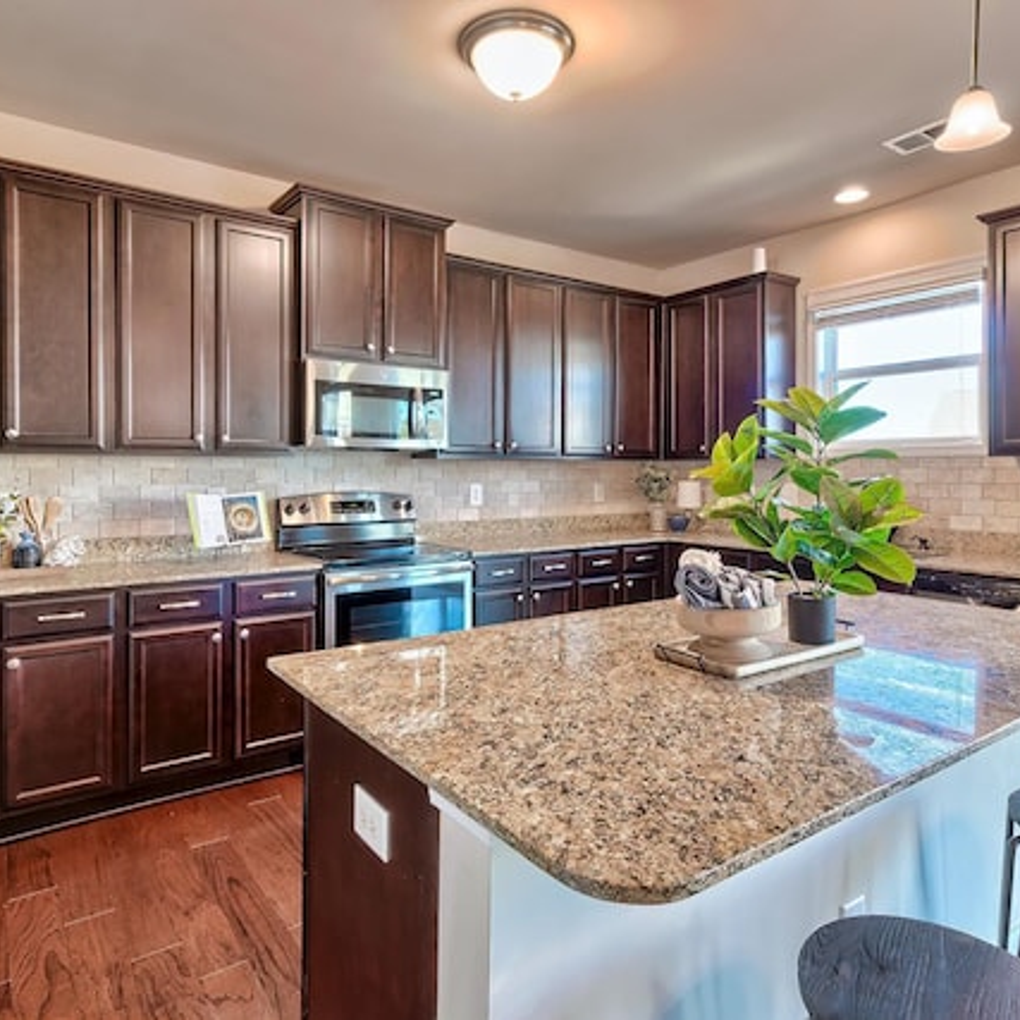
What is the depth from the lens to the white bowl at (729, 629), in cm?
148.4
